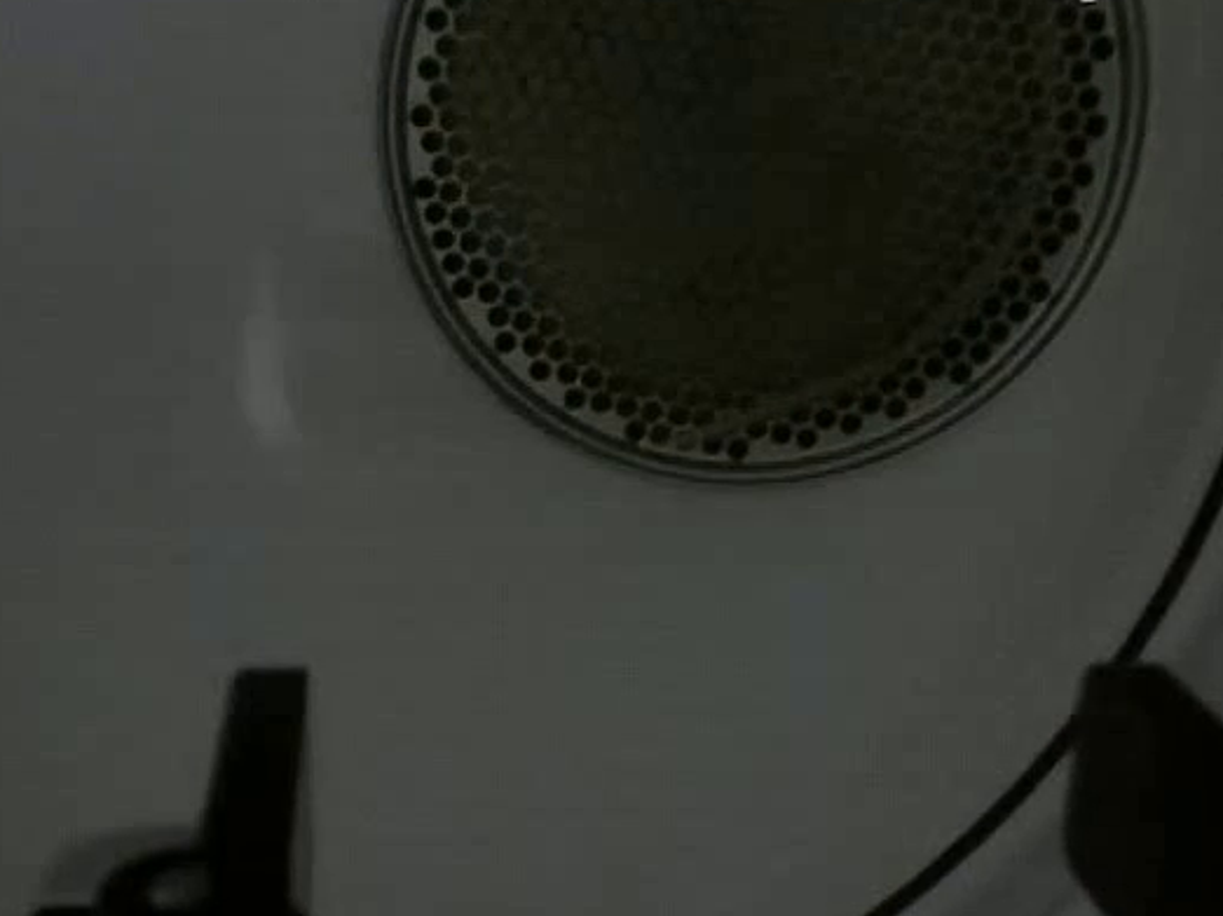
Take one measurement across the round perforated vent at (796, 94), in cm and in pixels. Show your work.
True size ≈ 20.2 cm
Endpoints: (383, 114), (1148, 77)
Size in pixels = sqrt((1148 - 383)^2 + (114 - 77)^2) = 766 px
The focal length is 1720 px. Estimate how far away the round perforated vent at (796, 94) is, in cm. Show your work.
Depth = focal length * true size / size in pixels = 1720 * 20.2 / 766 = 45.4 cm
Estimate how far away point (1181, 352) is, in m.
0.468
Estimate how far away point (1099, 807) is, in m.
0.162
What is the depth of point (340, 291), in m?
0.490
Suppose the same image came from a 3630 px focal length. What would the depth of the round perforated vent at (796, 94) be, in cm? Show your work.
Depth = focal length * true size / size in pixels = 3630 * 20.2 / 766 = 95.7 cm
